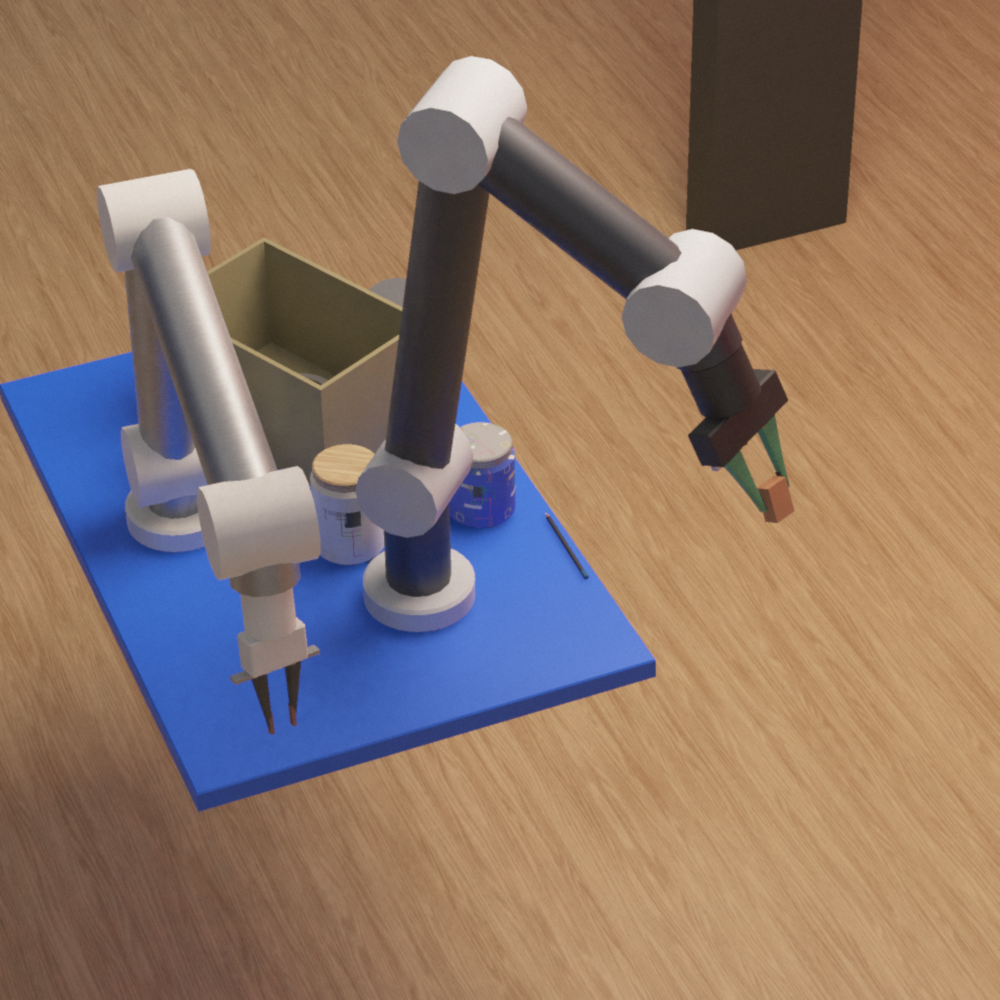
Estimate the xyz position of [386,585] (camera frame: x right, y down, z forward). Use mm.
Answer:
(-139, 105, 3588)

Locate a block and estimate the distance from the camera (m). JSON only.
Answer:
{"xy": [776, 499], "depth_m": 3.301}

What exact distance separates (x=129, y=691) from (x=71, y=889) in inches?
16.79

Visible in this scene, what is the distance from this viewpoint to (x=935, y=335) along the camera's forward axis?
5.290 m

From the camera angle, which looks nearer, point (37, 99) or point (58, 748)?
point (58, 748)

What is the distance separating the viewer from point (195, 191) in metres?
3.394

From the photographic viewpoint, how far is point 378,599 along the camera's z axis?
3.568m

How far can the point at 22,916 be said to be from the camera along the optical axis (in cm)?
419.9

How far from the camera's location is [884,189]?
18.610 ft

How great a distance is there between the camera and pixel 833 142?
17.869 ft

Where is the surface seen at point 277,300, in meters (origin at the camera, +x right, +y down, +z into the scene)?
(-0.304, -0.272, 3.989)

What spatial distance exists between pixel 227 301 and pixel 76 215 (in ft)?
5.838

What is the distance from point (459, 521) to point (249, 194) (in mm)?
2102

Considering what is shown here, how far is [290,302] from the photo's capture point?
3.971m

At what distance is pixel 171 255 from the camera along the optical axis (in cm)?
334.6

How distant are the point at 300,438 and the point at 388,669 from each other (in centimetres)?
39.2

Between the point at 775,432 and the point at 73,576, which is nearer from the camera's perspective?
the point at 775,432

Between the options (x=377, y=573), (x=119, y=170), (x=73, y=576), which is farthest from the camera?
(x=119, y=170)
